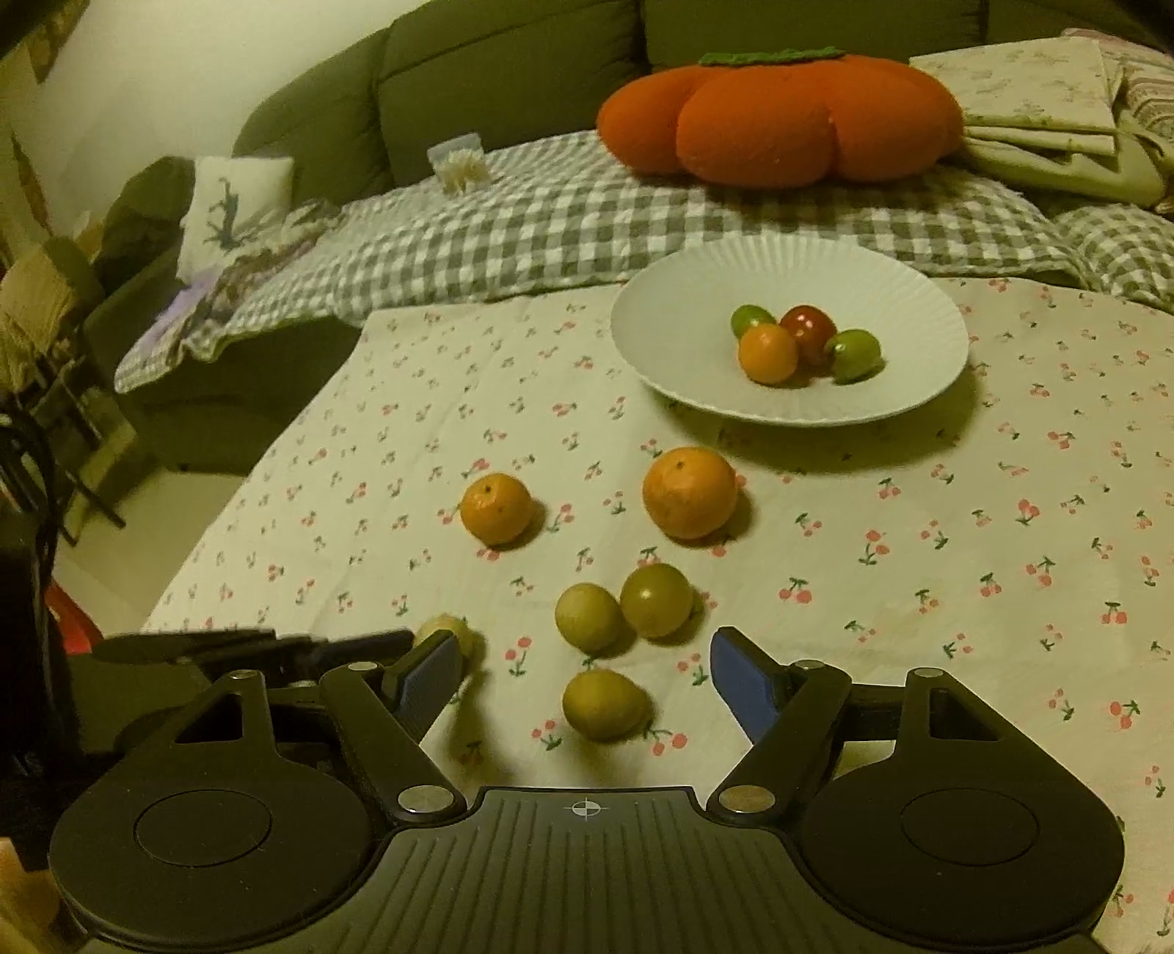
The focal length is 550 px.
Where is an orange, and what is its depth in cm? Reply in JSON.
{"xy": [690, 485], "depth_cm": 22.3}
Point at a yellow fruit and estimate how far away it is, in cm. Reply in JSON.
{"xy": [605, 704], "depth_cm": 18.1}
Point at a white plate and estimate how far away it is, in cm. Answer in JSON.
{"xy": [670, 316], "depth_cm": 32.1}
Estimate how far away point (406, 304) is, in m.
0.505
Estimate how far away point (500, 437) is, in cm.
33.6
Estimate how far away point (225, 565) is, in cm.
32.6
